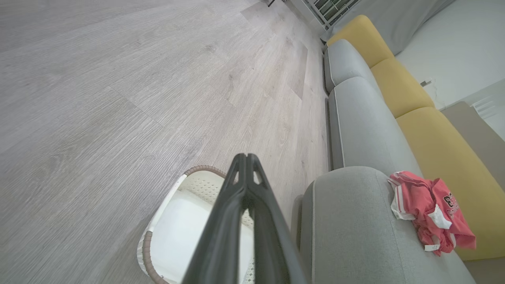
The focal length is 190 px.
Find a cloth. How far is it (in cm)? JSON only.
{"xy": [425, 203], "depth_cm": 48.0}
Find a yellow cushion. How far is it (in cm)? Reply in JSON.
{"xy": [449, 162], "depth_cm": 118.6}
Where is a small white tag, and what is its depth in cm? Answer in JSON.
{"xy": [430, 247], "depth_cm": 47.5}
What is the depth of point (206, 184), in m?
0.46
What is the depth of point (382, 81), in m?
2.26
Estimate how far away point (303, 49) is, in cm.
219.6
